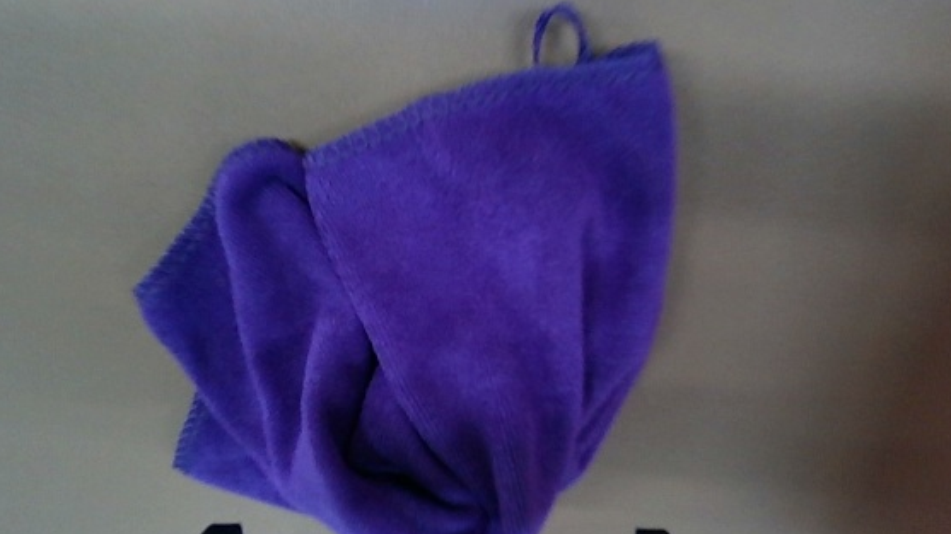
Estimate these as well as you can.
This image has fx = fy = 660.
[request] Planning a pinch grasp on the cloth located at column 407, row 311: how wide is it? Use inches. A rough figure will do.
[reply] 5 inches
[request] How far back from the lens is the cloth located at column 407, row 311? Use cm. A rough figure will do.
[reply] 19 centimeters
